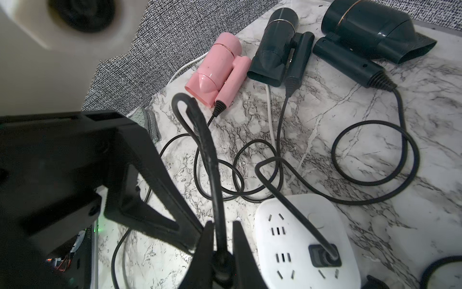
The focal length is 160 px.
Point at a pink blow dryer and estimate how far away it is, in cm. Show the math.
Position in the image: (214, 83)
Edges: (202, 103), (240, 46)
Apparent span = √((240 − 202)² + (103 − 46)²) = 69 px
True span ≈ 15.8 cm
Distance = focal length × true span / apparent span = 160 × 15.8 / 69 = 36.6 cm
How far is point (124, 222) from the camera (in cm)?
11.7
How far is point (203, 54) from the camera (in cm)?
51.9
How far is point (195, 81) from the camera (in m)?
0.35
